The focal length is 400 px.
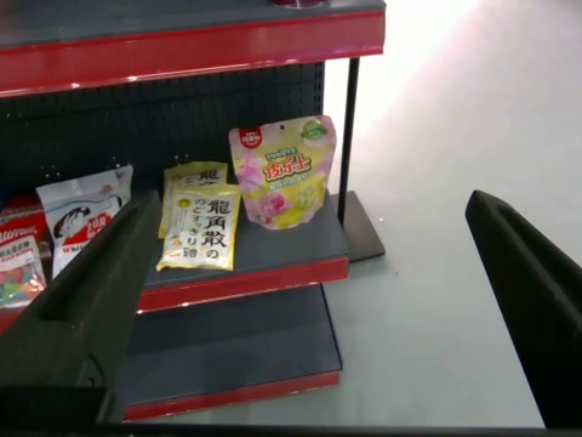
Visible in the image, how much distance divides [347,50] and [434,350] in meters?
0.960

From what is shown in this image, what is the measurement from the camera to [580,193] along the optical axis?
4.978 ft

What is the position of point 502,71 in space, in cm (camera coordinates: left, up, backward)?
(-101.0, 70.1, -191.2)

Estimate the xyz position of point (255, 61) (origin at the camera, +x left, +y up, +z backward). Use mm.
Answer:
(33, 151, -383)

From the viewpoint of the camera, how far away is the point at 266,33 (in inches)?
14.70

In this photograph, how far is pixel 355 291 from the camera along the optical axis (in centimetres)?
121.7

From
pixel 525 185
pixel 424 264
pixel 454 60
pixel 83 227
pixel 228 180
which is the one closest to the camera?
pixel 83 227

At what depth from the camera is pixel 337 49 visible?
0.392 meters

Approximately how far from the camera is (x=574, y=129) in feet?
5.634

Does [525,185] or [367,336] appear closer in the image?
[367,336]

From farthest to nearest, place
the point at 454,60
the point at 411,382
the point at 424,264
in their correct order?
1. the point at 454,60
2. the point at 424,264
3. the point at 411,382

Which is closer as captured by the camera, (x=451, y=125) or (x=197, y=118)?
(x=197, y=118)

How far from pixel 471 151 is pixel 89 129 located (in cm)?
140.1

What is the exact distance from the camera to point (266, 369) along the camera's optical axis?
3.250 feet

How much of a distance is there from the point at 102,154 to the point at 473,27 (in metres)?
2.074

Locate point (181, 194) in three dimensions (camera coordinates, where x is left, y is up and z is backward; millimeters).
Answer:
(211, 45, -774)

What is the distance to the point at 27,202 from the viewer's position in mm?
804

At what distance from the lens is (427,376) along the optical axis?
1.069m

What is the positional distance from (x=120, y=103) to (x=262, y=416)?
79.6 cm

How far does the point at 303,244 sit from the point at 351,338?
1.691ft

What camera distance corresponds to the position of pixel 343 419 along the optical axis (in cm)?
99.8

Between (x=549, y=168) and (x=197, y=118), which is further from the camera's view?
(x=549, y=168)

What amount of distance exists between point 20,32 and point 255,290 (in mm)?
492
